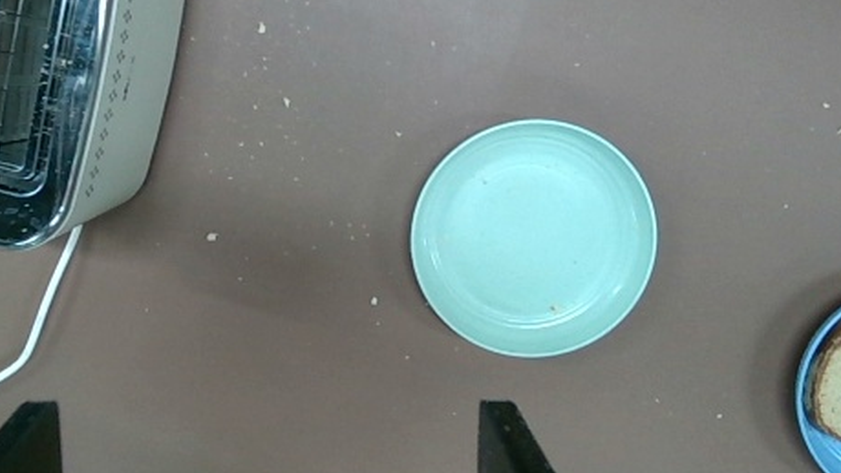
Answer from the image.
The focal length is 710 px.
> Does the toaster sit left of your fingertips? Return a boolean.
true
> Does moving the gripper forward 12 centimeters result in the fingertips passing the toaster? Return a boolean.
false
